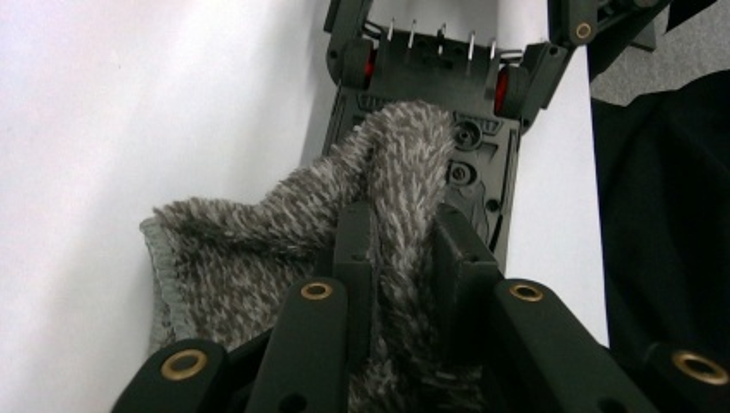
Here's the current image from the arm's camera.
Give me the depth of the grey sock at (284, 233). I need it in millimeters. No need to be exact. Write numbers in words.
Answer: Ninety-eight millimetres.
how far away is pixel (391, 66) from the camera in this shot
I need it in millimeters. No need to be exact. Write numbers in words.
Answer: One hundred twenty-seven millimetres.
how about pixel (50, 234), is it farther than 200 millimetres from the camera
(Y/N)
Answer: N.
how far away is pixel (465, 210) from the camera in this shot
I need it in millimeters. No need to be exact. Write numbers in words.
Answer: One hundred eleven millimetres.
please estimate depth for pixel (677, 317)
I need it in millimeters. No need to be exact. Write numbers in words.
Answer: Two hundred thirty-one millimetres.
how far between pixel (391, 66) and the grey sock at (284, 233)
I need it in millimeters. No need to be exact. Write numbers in words.
Answer: Sixty-nine millimetres.
Depth of pixel (710, 300) from the viewer? I need it in millimeters. No need to be exact. Write numbers in words.
Answer: Two hundred twenty-seven millimetres.
